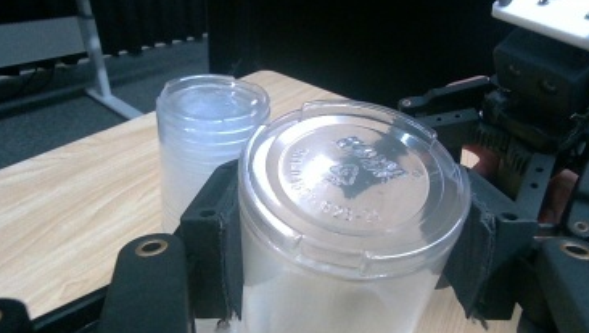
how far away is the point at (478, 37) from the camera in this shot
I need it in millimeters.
927 millimeters.
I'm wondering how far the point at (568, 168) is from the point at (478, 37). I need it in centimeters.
Estimated: 90.1 centimeters.
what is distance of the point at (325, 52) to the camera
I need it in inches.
That's 49.0 inches.
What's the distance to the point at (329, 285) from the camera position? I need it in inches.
That's 2.8 inches.
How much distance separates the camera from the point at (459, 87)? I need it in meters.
0.206 meters, roughly.
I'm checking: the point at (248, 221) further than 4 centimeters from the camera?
yes
